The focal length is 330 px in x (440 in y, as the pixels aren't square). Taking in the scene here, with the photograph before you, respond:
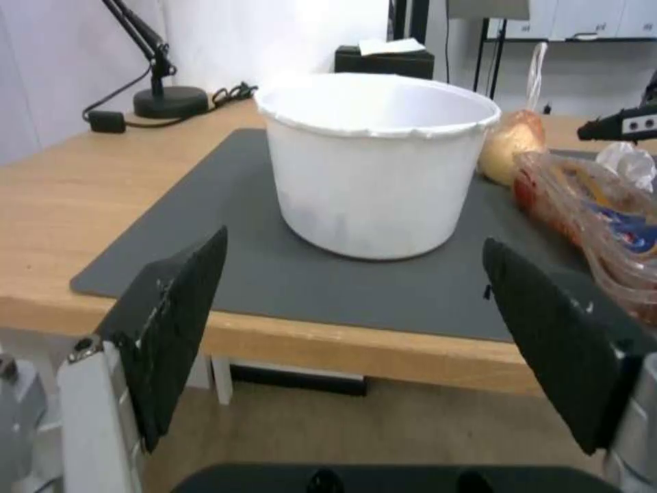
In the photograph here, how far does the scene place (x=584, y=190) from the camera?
1.044 ft

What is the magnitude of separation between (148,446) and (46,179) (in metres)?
0.482

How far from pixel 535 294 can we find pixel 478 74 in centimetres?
287.2

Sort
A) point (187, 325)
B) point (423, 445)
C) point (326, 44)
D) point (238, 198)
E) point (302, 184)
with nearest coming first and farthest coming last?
point (187, 325) → point (302, 184) → point (238, 198) → point (326, 44) → point (423, 445)

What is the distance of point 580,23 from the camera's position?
2413mm

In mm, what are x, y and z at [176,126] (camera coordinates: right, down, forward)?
(-278, -169, 608)

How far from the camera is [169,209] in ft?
1.210

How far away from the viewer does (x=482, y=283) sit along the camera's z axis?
0.277 metres

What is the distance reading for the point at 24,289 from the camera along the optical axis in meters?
0.270

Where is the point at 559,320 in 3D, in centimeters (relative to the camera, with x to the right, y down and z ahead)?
(6.2, 1.5, 8.9)

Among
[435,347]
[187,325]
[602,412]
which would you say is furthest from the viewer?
[435,347]

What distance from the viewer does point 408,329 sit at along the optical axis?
23.7 centimetres

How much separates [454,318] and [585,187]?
0.193 meters

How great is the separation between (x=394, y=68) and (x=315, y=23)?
26.8cm

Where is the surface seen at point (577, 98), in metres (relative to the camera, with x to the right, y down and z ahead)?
(2.061, -0.925, 2.714)

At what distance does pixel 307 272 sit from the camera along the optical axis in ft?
0.941

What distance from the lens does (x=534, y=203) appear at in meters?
0.352

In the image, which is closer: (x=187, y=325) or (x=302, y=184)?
(x=187, y=325)

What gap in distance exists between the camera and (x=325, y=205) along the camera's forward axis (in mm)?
282

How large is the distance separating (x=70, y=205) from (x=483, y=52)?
2.951 m

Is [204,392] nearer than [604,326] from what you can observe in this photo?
No

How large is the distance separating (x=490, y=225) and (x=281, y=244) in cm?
21.9
